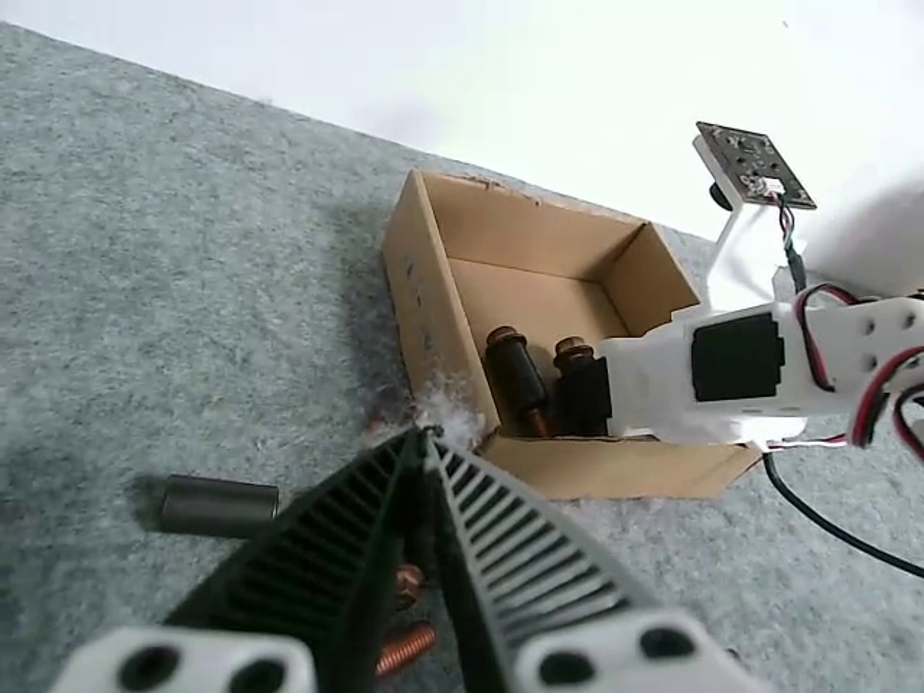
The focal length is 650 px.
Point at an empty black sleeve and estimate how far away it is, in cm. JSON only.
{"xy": [218, 503], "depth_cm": 20.7}
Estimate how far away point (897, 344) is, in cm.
17.7
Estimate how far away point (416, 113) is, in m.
0.418
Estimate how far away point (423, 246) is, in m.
0.293
